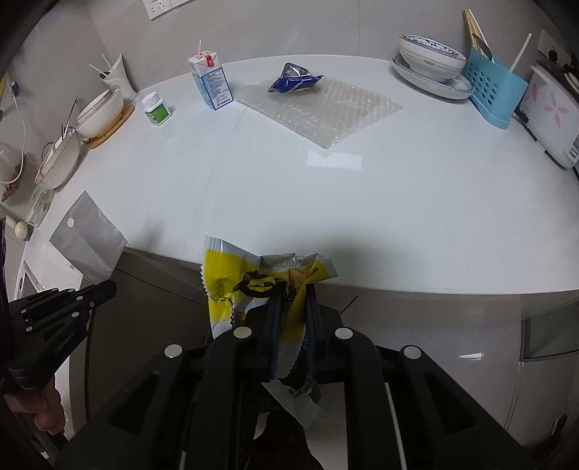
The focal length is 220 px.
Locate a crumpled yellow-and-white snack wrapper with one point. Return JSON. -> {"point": [231, 274]}
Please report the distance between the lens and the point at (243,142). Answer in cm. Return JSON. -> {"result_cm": 28.9}
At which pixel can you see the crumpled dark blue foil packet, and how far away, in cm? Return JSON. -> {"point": [293, 81], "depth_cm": 29.4}
